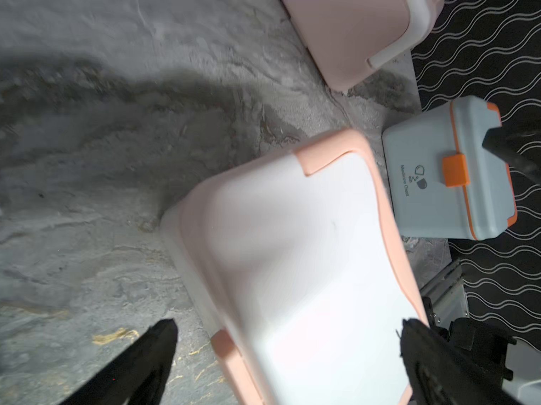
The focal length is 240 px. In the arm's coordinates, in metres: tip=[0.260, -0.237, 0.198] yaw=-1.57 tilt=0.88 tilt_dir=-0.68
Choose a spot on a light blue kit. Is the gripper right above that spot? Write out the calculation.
Light blue kit: at (441, 172)
Going straight down, the gripper lands at: (248, 314)
Offset right in the image ≈ 0.368 m
Offset up in the image ≈ 0.144 m
Image right, in the arm's axes = (cos(yaw), sin(yaw)) = (cos(-1.57), sin(-1.57)) = (0.001, -1.000)
Image up, in the arm's axes = (-sin(yaw), cos(yaw)) = (1.000, 0.001)
Move = offset right × image right + offset up × image up = 0.368 × (0.001, -1.000) + 0.144 × (1.000, 0.001) = (0.144, -0.368) m
Target = tip + move = (0.260, -0.237) + (0.144, -0.368) = (0.404, -0.605) m
Distance to move = √(0.144² + (-0.368)²) = 0.395 m
Lined up (within 0.02 m)? 0.395 ≥ 0.02, so no
